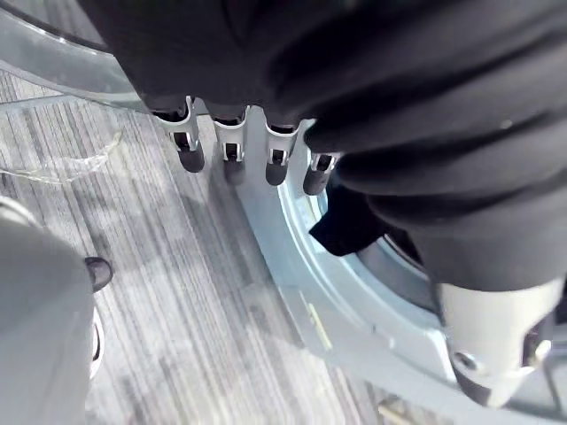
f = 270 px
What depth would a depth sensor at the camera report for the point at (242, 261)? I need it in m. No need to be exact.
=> 0.69 meters
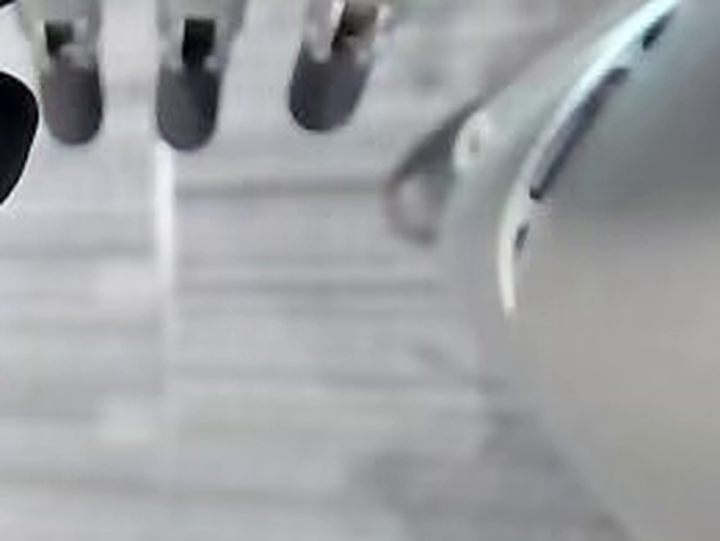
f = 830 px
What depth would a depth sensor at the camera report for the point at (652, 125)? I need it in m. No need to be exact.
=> 0.14 meters
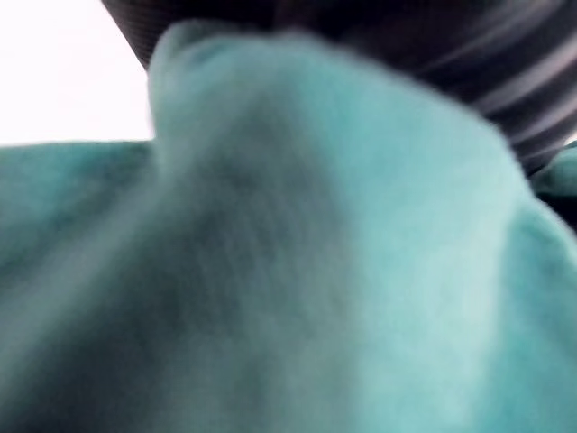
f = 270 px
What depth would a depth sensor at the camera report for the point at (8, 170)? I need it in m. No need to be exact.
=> 0.06 meters
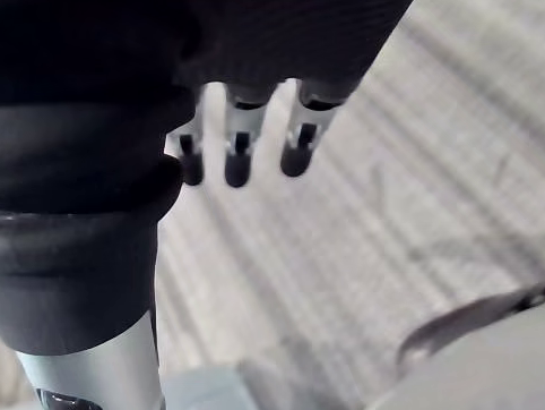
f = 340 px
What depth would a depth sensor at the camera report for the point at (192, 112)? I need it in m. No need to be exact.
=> 0.07 meters
